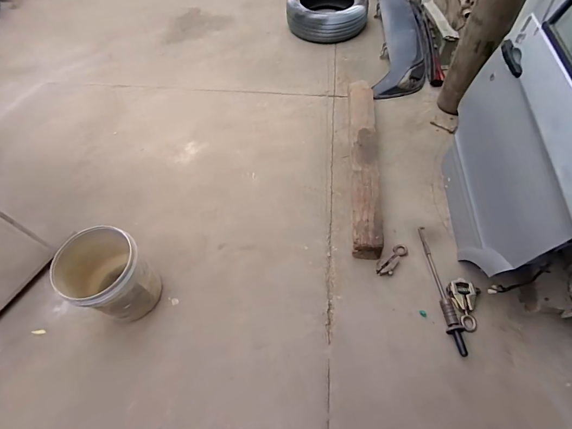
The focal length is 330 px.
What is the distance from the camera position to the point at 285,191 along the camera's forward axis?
1823 mm

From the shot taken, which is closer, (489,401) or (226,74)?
(489,401)

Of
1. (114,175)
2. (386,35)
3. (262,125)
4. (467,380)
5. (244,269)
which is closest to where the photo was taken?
(467,380)

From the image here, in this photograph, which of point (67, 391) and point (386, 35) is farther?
point (386, 35)

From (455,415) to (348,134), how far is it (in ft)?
4.760

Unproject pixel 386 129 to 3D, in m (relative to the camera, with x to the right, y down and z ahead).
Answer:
(0.604, -0.510, 2.000)

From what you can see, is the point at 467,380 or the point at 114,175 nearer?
the point at 467,380

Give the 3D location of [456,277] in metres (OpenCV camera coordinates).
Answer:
(0.780, 0.289, 1.524)

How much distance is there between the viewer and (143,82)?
2290mm

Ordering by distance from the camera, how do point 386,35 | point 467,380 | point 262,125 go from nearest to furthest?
point 467,380, point 262,125, point 386,35

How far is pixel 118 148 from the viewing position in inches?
76.78

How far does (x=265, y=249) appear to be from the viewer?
1.665m

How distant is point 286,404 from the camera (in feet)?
4.170

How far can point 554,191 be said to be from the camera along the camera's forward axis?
1.095 m

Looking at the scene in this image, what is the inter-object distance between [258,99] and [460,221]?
1405 millimetres

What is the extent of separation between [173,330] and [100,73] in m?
1.941

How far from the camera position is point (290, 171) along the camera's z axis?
73.97 inches

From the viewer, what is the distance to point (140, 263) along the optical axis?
1.336 m

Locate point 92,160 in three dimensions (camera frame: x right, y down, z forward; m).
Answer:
(-1.093, -0.305, 1.883)

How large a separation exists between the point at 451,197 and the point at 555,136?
61.1 centimetres

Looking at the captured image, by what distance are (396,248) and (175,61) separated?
200.9cm

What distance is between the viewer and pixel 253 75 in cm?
226.0

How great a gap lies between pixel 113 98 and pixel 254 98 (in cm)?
92.6
